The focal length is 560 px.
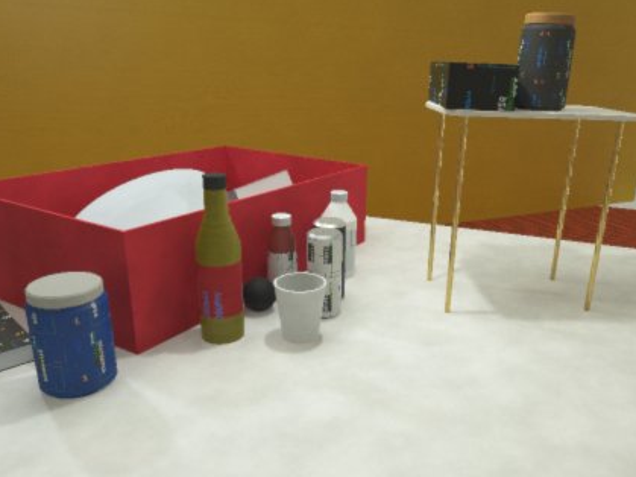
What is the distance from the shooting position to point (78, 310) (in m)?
0.634

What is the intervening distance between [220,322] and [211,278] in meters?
0.065

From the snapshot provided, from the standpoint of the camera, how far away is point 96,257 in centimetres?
75.3

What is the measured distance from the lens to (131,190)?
1.095 m

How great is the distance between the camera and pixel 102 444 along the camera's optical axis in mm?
585

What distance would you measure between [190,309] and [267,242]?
0.537ft

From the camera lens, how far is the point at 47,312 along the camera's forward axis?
0.627 meters

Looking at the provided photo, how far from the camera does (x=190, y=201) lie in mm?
1021

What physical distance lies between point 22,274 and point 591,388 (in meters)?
0.817

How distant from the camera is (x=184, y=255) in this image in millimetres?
796

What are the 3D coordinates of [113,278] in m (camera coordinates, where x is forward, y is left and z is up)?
(0.744, 0.262, -0.053)

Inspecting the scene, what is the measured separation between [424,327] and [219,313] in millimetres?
302

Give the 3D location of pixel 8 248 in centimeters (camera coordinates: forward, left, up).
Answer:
(87.3, 45.6, -1.6)

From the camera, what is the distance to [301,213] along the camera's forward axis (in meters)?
1.010

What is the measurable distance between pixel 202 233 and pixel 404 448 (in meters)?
0.377

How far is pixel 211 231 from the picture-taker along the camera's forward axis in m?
0.744

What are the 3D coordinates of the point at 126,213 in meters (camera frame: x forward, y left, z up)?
(1.051, 0.344, 0.044)
